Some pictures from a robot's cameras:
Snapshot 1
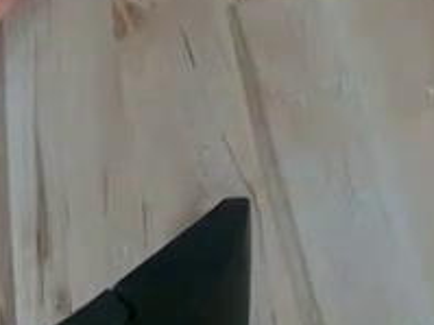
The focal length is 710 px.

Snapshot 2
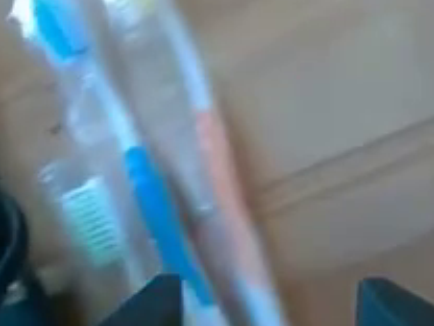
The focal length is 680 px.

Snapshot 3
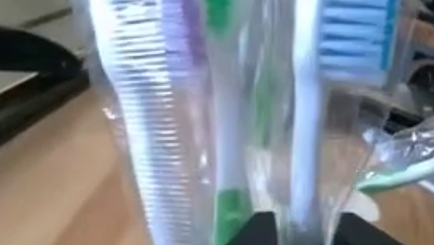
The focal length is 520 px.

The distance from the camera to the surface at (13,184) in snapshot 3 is 295 millimetres.
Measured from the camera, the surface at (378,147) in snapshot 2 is 200 millimetres away.
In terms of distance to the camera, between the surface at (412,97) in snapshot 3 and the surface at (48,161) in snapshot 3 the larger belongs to the surface at (412,97) in snapshot 3.
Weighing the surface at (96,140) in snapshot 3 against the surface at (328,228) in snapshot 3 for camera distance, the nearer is the surface at (328,228) in snapshot 3.
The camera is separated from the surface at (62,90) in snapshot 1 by 271 millimetres.
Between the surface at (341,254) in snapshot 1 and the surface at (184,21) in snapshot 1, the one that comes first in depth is the surface at (341,254) in snapshot 1.
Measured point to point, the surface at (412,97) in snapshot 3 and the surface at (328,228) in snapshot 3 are 523 millimetres apart.
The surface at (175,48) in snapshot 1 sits 270 millimetres from the camera.
